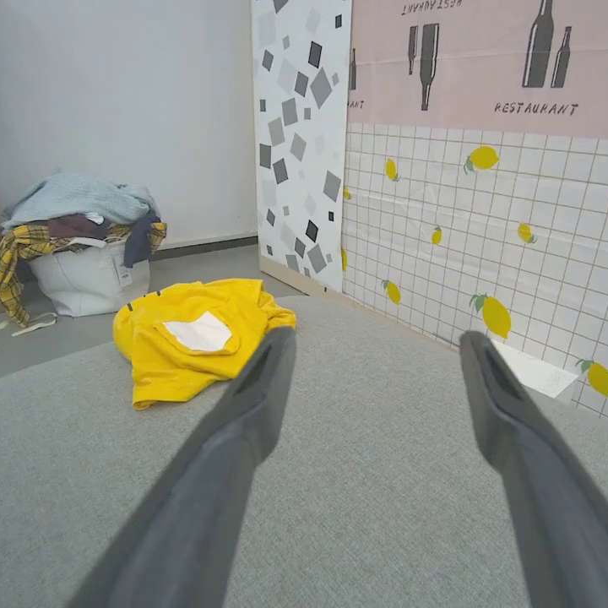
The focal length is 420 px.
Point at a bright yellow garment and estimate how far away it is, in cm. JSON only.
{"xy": [176, 370], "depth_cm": 40.3}
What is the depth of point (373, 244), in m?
1.26
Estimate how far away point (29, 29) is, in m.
1.31
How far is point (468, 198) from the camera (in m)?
0.99
